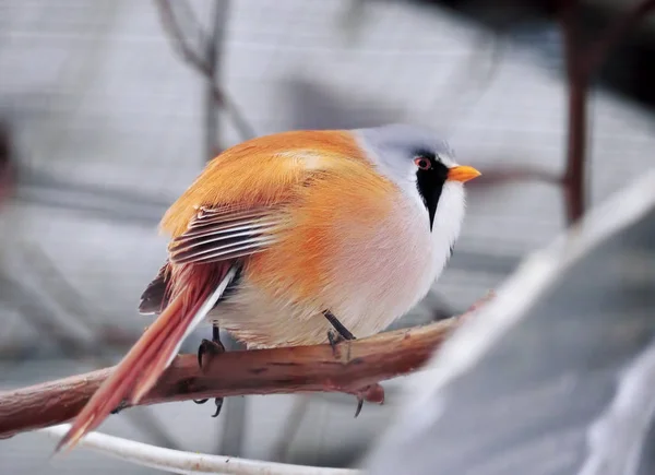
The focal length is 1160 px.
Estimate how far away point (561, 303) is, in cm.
16.1
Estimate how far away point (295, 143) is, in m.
0.304
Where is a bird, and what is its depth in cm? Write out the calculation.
Position in the image: (295, 248)
Edge pixels: (56, 451), (452, 159)
Apparent size = sqrt((452 - 56)**2 + (451 - 159)**2) = 492 px
Real size ~ 12.2 cm
Distance from the camera = focal length * real size / apparent size = 1160 * 12.2 / 492 = 28.8 cm
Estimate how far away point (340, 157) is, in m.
0.299
